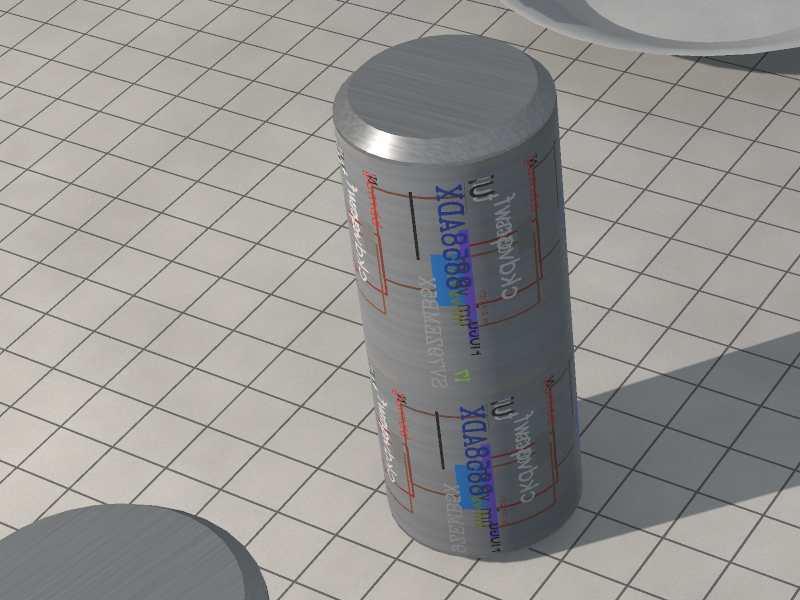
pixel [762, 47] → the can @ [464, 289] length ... 240mm.
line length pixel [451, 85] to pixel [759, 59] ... 268mm.
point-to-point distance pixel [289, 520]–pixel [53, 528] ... 177mm.
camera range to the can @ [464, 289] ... 514mm.
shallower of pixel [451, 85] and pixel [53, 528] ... Pixel [53, 528].
